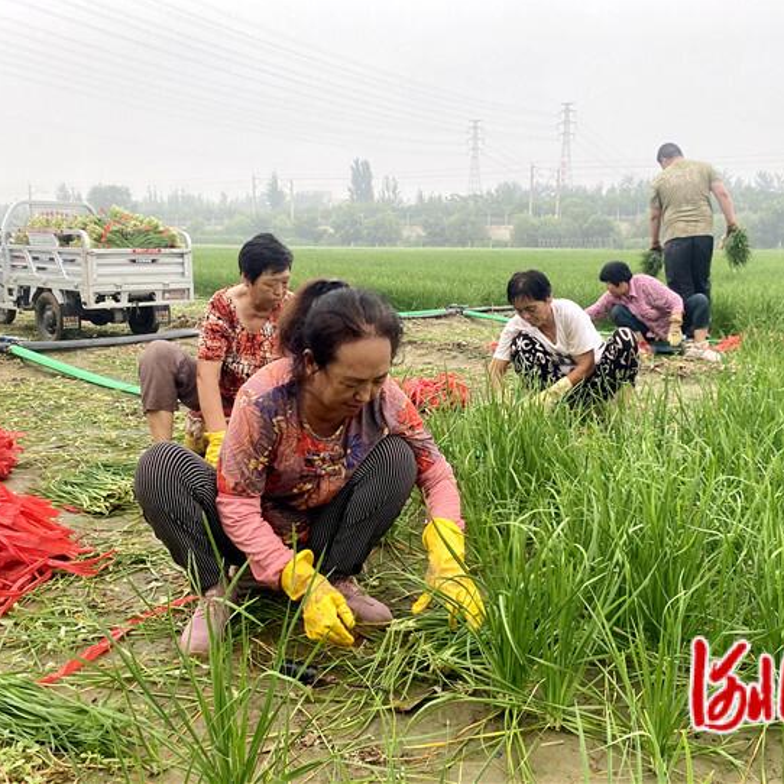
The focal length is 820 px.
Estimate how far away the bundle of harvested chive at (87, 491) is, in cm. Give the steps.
Edges: (39, 489), (133, 489)
Actual size ≈ 35.4 cm
Size in the image = 133 − 39 = 94 px
Depth = focal length × actual size ÷ size in the image = 820 × 35.4 ÷ 94 = 308.8 cm
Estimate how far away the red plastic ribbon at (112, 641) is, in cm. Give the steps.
Edges: (40, 684), (189, 594)
Actual size ≈ 40.9 cm
Size in the image = √((189 − 40)² + (684 − 594)²) = 174 px
Depth = focal length × actual size ÷ size in the image = 820 × 40.9 ÷ 174 = 192.7 cm
